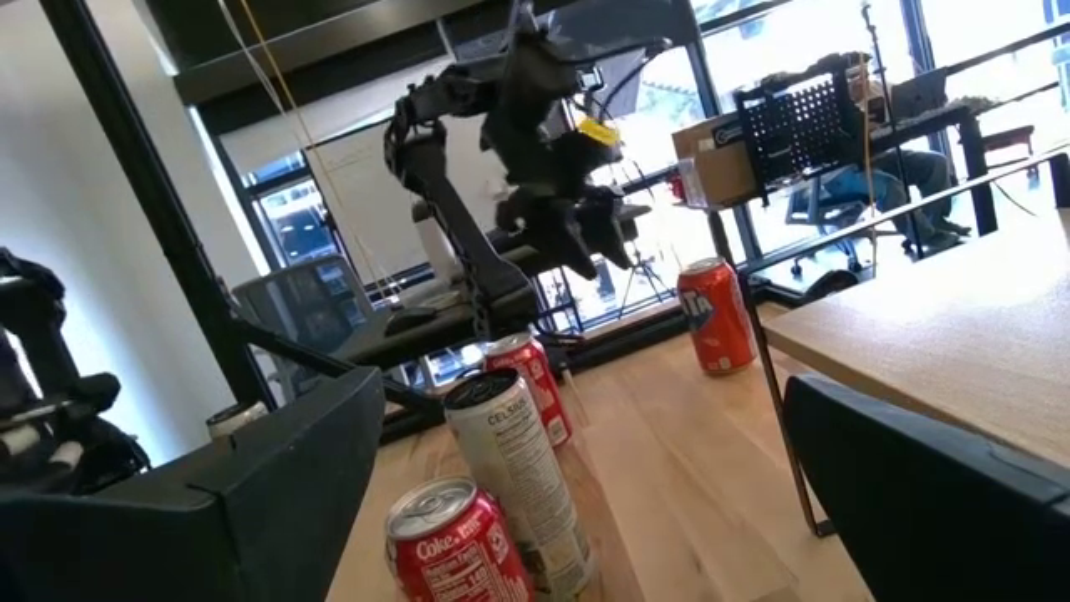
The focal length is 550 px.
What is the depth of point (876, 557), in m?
0.09
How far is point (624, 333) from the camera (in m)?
0.83
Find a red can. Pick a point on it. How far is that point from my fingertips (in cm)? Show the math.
Where the fingertips would meet: at (599, 396), depth ≈ 10.9 cm
Red can: at (708, 285), depth ≈ 59.0 cm
Ahead = object depth - fingertip depth = 59.0 - 10.9 = 48.1 cm
Right of the fingertips ≈ 16.4 cm
Down from the fingertips ≈ -3.8 cm
Total distance = √(ahead² + right² + down²) = √(48.1² + 16.4² + (-3.8)²) = 51.0 cm
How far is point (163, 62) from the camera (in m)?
3.17
